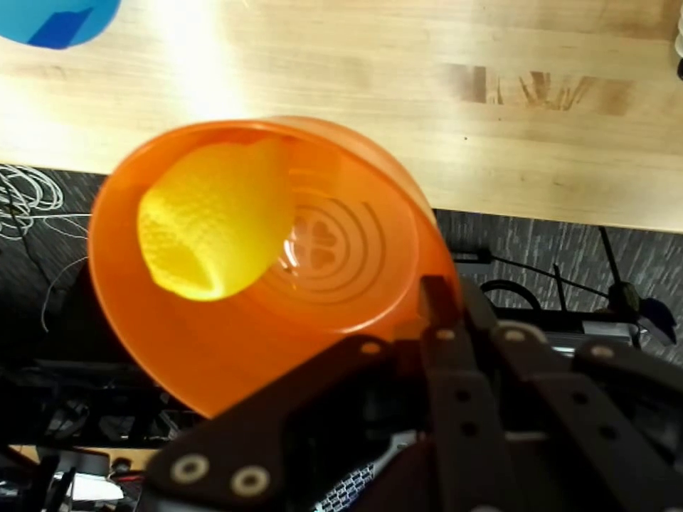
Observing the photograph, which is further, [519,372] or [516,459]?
[519,372]

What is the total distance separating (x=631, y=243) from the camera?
159.0 centimetres

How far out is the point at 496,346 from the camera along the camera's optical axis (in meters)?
0.12

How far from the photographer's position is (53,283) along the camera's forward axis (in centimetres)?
193.0

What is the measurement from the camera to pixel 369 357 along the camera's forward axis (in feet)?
0.38

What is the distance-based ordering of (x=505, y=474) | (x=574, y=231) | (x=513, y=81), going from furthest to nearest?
(x=574, y=231) → (x=513, y=81) → (x=505, y=474)

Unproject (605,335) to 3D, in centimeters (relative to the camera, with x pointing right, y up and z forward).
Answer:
(36.4, -10.9, 70.7)

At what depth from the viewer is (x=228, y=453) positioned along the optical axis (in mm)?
87

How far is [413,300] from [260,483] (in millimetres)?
118

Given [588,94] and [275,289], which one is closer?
[275,289]

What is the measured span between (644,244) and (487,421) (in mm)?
1753

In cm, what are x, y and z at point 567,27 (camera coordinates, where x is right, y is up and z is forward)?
(13.4, 13.5, 30.5)

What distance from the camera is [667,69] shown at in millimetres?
319

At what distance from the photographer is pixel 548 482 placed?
8.3cm

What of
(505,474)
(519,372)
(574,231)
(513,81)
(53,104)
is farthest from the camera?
(574,231)

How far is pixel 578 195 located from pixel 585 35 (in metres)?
0.13

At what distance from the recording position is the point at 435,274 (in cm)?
17.9

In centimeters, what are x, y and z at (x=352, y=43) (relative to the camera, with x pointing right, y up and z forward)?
(0.7, 13.2, 32.4)

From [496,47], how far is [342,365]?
0.27 metres

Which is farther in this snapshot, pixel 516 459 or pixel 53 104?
pixel 53 104

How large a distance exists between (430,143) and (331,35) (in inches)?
4.09

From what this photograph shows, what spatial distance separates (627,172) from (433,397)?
0.36 meters

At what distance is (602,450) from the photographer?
0.266ft
